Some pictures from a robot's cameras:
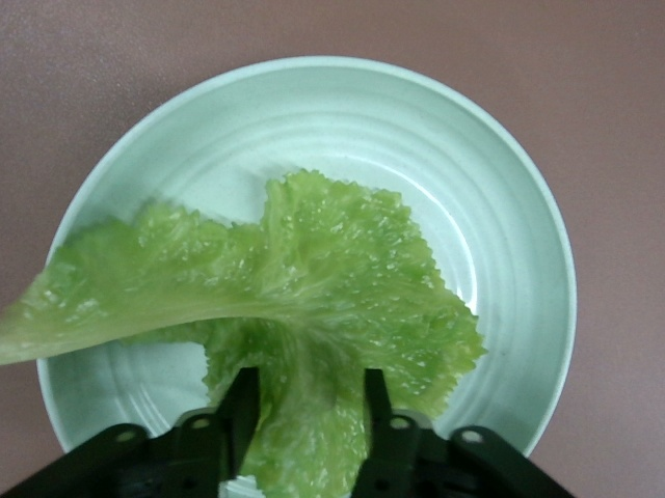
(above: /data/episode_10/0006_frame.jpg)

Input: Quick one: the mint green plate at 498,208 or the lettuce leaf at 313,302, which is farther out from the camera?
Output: The mint green plate.
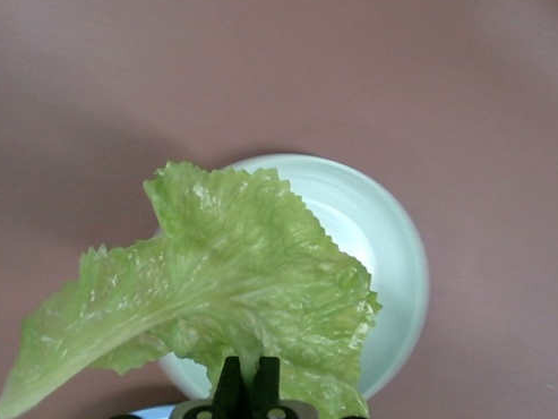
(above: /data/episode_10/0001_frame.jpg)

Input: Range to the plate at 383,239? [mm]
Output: 325mm.
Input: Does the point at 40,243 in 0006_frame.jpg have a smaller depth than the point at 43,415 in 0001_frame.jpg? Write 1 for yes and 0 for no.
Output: 1
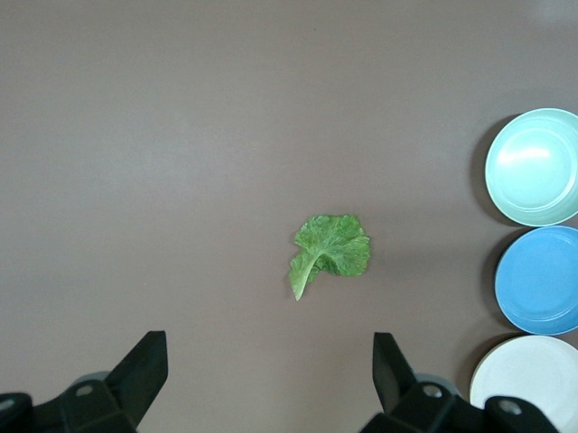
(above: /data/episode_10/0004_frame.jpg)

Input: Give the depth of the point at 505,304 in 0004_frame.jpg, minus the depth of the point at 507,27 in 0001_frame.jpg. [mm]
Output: 284mm.
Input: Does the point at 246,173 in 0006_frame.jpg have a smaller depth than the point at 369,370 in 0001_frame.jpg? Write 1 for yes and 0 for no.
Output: 1
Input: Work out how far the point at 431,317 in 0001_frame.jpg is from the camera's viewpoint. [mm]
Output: 352mm.
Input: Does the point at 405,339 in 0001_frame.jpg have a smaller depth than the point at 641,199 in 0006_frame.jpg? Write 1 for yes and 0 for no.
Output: 0
